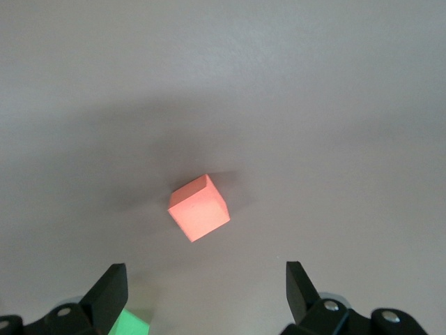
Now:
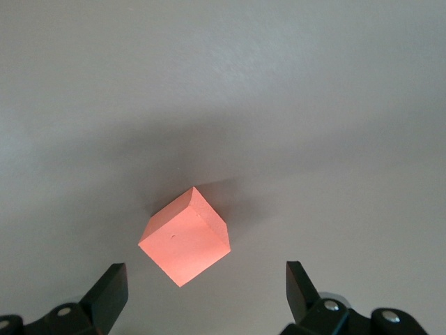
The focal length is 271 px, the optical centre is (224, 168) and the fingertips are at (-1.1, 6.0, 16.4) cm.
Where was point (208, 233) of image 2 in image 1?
[216, 207]
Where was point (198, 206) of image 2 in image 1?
[210, 188]
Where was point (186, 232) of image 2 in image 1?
[201, 204]
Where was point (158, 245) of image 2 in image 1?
[182, 211]
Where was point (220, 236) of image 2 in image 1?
[224, 209]
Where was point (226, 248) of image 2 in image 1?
[226, 218]
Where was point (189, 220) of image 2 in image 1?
[204, 197]
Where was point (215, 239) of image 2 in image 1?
[220, 211]
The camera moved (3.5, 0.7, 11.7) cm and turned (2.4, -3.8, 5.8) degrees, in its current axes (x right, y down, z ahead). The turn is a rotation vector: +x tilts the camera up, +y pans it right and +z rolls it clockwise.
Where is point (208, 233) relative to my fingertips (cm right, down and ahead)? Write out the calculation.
Same point in image 1: (216, 207)
Lens distortion: small
With the camera's turn undone = (216, 207) rotated by (-2.4, 3.8, -5.8) degrees = (239, 218)
Shift in x = 239 - 208 = 31 px
Pixels from centre = 239 - 224 = 15 px
Depth = (focal length · move right - pixels from centre · move ahead) / shift = (271 · 3.5 - 15 · 11.7) / 31 = (948.5 - 175.5) / 31 = 773 / 31 = 24.9 cm
Right of the camera = (x - centre x) · depth / focal length = (208 - 224) · 24.9 / 271 = -1.5 cm
Down from the camera = (y - centre y) · depth / focal length = (233 - 168) · 24.9 / 271 = 6.0 cm
From the fingertips = (right, down, depth) - fingertips = (-1.5, 6.0, 24.9) - (-1.1, 6.0, 16.4) = (-0.4, 0.0, 8.5) cm
Would closing now pinch that exact spot? no
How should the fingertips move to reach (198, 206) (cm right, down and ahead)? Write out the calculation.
Same point in image 1: (210, 188)
Lens distortion: small
With the camera's turn undone = (210, 188) rotated by (-2.4, 3.8, -5.8) degrees = (231, 200)
Shift in x = 231 - 198 = 33 px
Pixels from centre = 231 - 224 = 7 px
Depth = (focal length · move right - pixels from centre · move ahead) / shift = (271 · 3.5 - 7 · 11.7) / 33 = (948.5 - 81.9) / 33 = 866.6 / 33 = 26.3 cm
Right of the camera = (x - centre x) · depth / focal length = (198 - 224) · 26.3 / 271 = -2.5 cm
Down from the camera = (y - centre y) · depth / focal length = (206 - 168) · 26.3 / 271 = 3.7 cm
From the fingertips = (right, down, depth) - fingertips = (-2.5, 3.7, 26.3) - (-1.1, 6.0, 16.4) = (-1.4, -2.3, 9.9) cm
Would closing now pinch that exact spot? no
